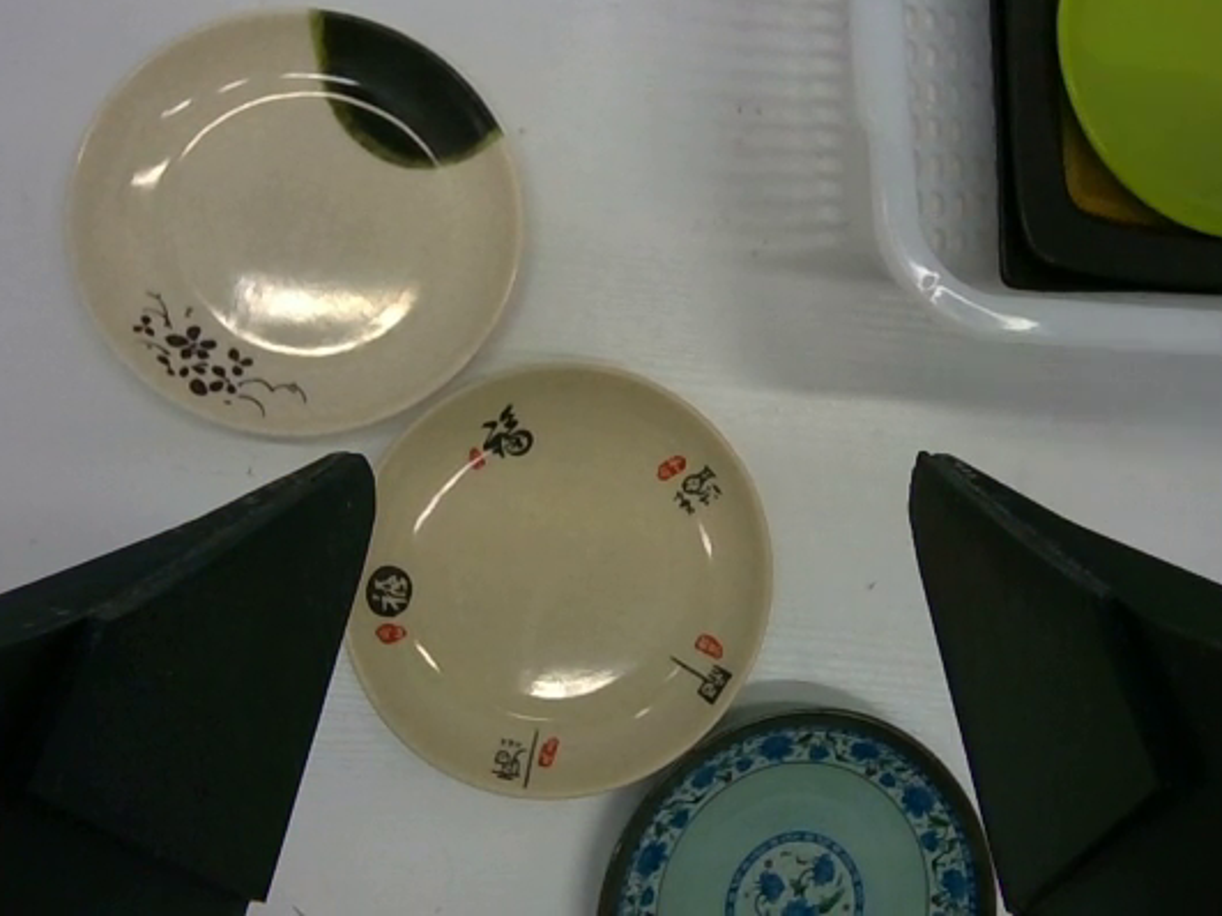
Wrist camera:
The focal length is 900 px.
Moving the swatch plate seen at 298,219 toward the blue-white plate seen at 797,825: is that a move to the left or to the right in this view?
right
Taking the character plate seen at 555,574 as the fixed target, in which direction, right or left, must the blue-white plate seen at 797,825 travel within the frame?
left
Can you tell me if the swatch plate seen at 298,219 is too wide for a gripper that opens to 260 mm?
No.
